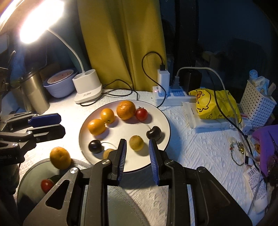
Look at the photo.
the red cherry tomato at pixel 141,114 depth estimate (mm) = 231
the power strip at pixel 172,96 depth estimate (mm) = 278
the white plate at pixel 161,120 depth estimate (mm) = 217
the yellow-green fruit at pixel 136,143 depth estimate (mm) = 174
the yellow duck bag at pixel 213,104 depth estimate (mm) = 184
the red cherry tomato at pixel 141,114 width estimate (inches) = 1.1
